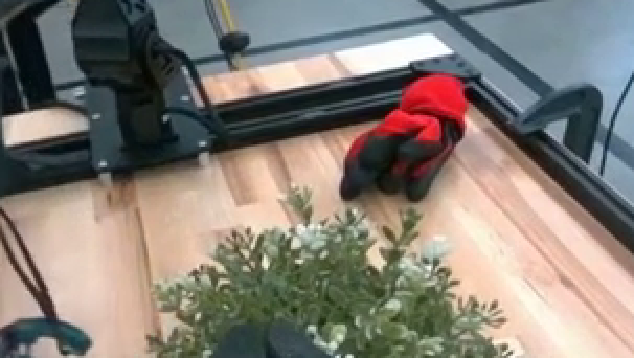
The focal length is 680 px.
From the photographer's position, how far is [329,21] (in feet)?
10.621

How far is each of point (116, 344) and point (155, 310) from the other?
0.150ft

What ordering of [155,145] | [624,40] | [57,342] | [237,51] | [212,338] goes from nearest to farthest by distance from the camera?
[212,338]
[57,342]
[155,145]
[237,51]
[624,40]

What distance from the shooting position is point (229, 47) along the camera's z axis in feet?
4.434

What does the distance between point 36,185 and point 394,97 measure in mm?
408

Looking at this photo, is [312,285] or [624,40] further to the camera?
[624,40]

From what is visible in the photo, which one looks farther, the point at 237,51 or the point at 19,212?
the point at 237,51

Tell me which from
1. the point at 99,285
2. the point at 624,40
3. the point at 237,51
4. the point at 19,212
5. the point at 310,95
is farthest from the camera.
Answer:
the point at 624,40

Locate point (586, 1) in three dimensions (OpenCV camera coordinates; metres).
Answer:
(1.143, -0.761, 3.267)

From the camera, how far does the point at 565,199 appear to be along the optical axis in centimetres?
66.5

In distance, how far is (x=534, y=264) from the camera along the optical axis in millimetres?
594

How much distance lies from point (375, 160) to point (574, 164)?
18.8 centimetres

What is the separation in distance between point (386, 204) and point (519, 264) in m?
0.130

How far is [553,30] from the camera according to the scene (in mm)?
3052

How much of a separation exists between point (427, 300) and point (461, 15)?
3067mm

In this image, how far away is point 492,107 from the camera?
773mm

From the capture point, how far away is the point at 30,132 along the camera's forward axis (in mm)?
777

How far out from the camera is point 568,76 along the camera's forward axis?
271.6 centimetres

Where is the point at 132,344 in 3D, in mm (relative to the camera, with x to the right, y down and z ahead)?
(-147, 131, 516)

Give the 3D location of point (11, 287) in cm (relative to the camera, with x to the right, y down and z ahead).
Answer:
(-27.4, 9.7, 56.8)

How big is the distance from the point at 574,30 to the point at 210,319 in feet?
9.945

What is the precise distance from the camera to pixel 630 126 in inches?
95.76

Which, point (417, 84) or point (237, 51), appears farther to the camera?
point (237, 51)
